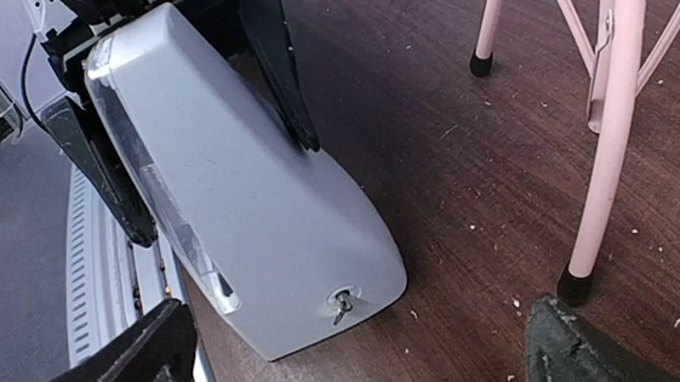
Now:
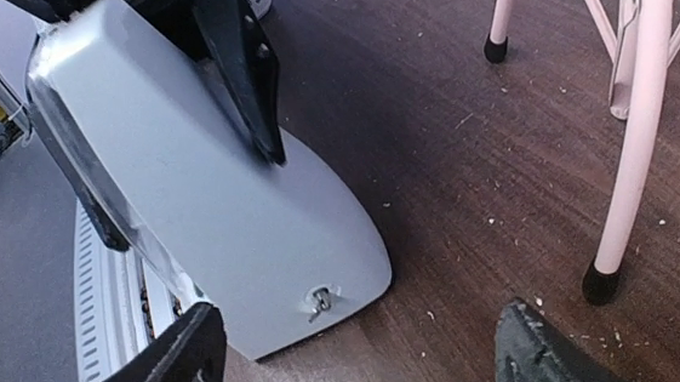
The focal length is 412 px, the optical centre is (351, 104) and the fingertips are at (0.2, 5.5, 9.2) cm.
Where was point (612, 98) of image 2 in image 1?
[590, 114]
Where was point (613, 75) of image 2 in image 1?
[590, 93]
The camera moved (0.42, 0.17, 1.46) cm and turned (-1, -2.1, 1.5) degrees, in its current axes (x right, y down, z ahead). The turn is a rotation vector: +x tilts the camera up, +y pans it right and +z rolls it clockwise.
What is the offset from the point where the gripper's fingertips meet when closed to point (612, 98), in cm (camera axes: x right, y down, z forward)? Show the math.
Same point in image 1: (590, 114)
Lens distortion: too large to triangulate
Estimated depth: about 22.9 cm
Right of the camera: about 16.8 cm
Down from the camera: about -0.4 cm
Offset = (right, down, depth) - fingertips = (16.8, -0.4, 22.9) - (0.2, 5.5, 9.2) = (16.6, -5.9, 13.7) cm
If I closed now, would that point be between the fingertips? no
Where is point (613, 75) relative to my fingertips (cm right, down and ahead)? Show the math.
Same point in image 1: (590, 93)
Lens distortion: too large to triangulate
Estimated depth: about 22.1 cm
Right of the camera: about 16.4 cm
Down from the camera: about -1.8 cm
Offset = (right, down, depth) - fingertips = (16.4, -1.8, 22.1) - (0.2, 5.5, 9.2) = (16.2, -7.3, 12.9) cm
If I closed now, would that point be between the fingertips? no
